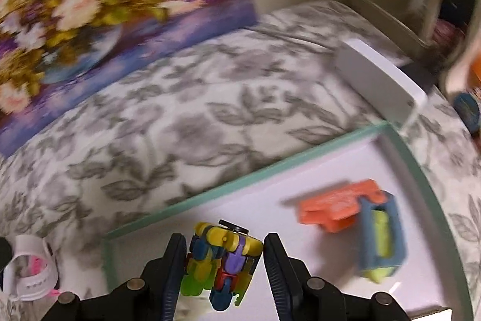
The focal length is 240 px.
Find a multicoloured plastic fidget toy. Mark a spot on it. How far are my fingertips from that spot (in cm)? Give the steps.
Where the fingertips would meet: pixel (224, 244), depth ≈ 12.9 cm
Multicoloured plastic fidget toy: pixel (222, 261), depth ≈ 11.0 cm
Ahead = object depth - fingertip depth = 11.0 - 12.9 = -1.9 cm
Right of the fingertips ≈ -0.1 cm
Down from the fingertips ≈ 0.3 cm
Distance = sqrt(ahead^2 + right^2 + down^2) = sqrt((-1.9)^2 + (-0.1)^2 + 0.3^2) = 1.9 cm
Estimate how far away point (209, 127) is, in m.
0.252
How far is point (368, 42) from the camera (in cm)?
25.9
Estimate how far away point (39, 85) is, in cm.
28.8
